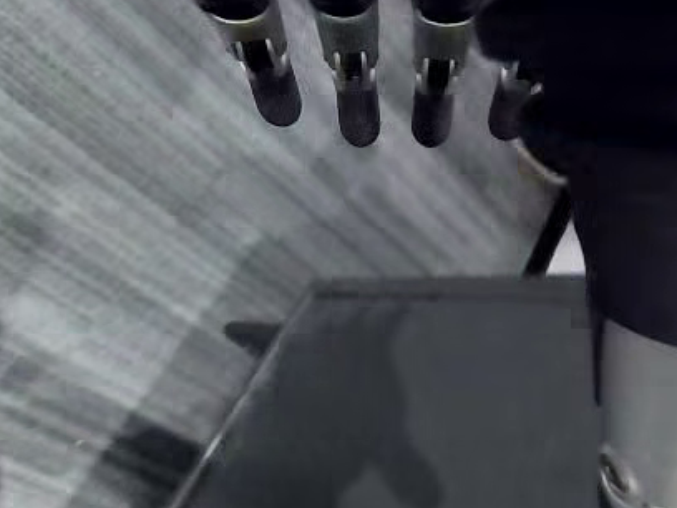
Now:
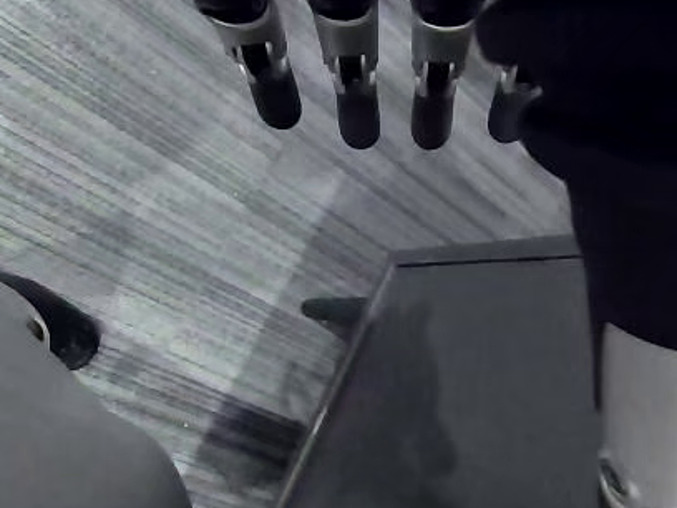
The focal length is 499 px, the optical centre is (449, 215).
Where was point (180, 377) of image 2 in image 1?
[79, 390]
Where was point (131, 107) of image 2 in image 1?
[67, 105]
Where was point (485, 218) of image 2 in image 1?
[424, 257]
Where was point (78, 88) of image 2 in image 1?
[12, 81]
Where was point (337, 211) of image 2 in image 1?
[275, 236]
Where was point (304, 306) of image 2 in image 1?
[227, 328]
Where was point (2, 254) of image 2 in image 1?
out of view
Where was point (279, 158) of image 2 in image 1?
[219, 176]
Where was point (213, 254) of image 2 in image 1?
[133, 264]
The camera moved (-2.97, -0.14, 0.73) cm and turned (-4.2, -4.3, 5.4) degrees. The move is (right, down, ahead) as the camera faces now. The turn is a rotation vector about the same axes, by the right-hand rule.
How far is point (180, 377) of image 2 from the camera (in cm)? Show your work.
Match in image 1: (79, 390)
Lens distortion: small
Corrected for the turn = (79, 390) rotated by (4.2, 4.3, -5.4) degrees = (157, 372)
Shift in x = 157 - 180 = -23 px
Pixels from centre = 157 - 449 = -292 px
Depth = (focal length × move right - pixels from centre × move ahead) / shift = (499 × (-2.97) - (-292) × 0.73) / (-23) = (-1482.03 - (-213.16)) / (-23) = -1268.87 / (-23) = 55.2 cm
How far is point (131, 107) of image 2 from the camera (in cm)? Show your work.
Match in image 1: (67, 105)
Lens distortion: small
Corrected for the turn = (67, 105) rotated by (4.2, 4.3, -5.4) degrees = (108, 107)
Shift in x = 108 - 131 = -23 px
Pixels from centre = 108 - 449 = -341 px
Depth = (focal length × move right - pixels from centre × move ahead) / shift = (499 × (-2.97) - (-341) × 0.73) / (-23) = (-1482.03 - (-248.93)) / (-23) = -1233.1 / (-23) = 53.6 cm
